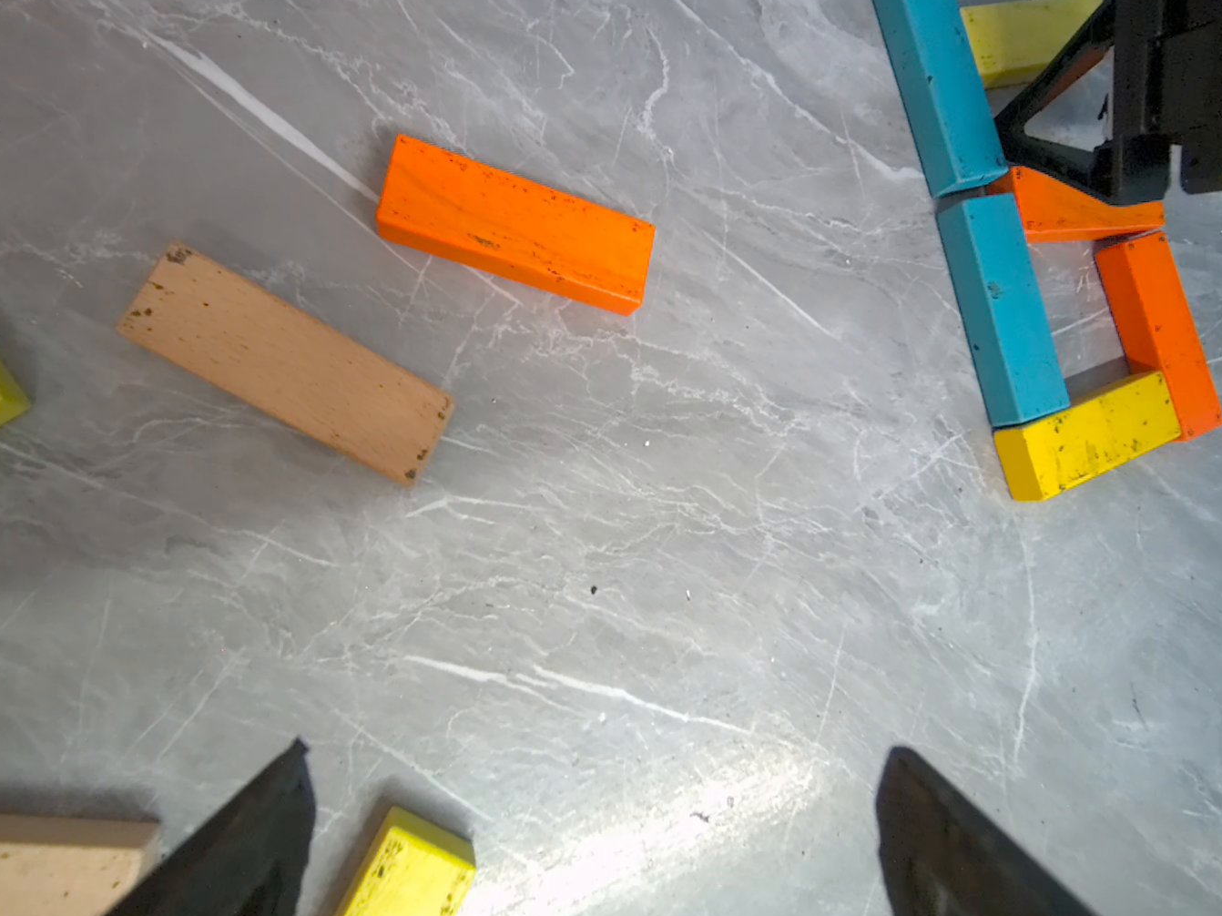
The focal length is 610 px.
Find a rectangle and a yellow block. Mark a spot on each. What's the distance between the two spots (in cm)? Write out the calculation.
Rectangle: pixel (229, 330), depth ≈ 17.3 cm
Yellow block: pixel (1121, 422), depth ≈ 26.2 cm
Gap in the image plane ≈ 33.0 cm
Depth gap = 26.2 − 17.3 = 8.9 cm
Total distance = √(gap in the image plane² + depth gap²) = √(33.0² + 8.9²) = 34.2 cm
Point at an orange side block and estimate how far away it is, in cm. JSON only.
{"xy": [1060, 213], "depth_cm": 26.7}
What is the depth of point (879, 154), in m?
0.260
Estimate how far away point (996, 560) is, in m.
0.255
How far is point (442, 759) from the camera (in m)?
0.188
